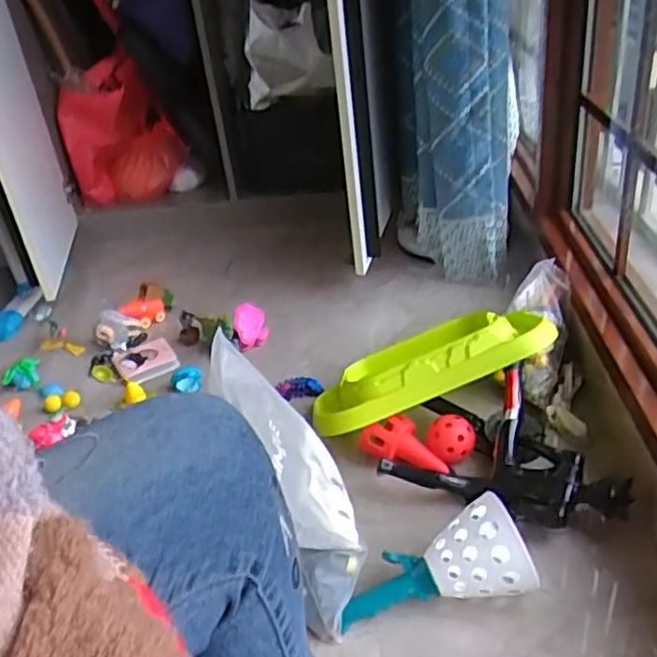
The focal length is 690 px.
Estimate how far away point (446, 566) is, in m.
0.80
